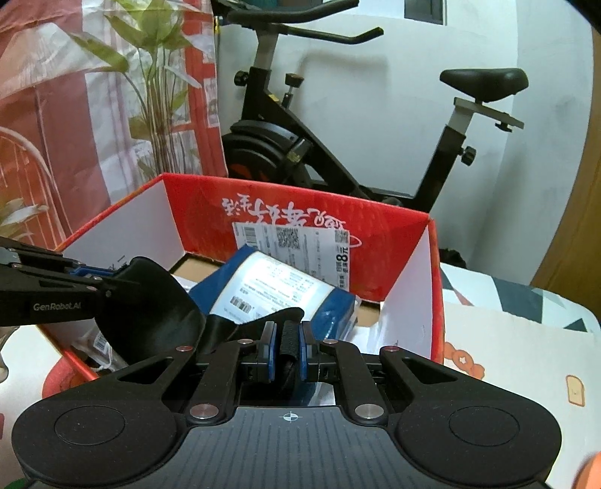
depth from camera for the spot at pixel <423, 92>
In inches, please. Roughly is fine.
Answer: The camera is 30 inches from the spot at pixel <423, 92>.
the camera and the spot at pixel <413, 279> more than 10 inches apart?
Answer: No
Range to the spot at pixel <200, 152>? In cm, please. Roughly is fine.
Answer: About 71 centimeters.
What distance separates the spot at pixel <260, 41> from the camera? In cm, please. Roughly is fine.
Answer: I'd estimate 64 centimeters.
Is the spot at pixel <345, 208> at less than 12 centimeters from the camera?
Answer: No
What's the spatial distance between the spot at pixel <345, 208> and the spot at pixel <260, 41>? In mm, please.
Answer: Close to 731 millimeters.
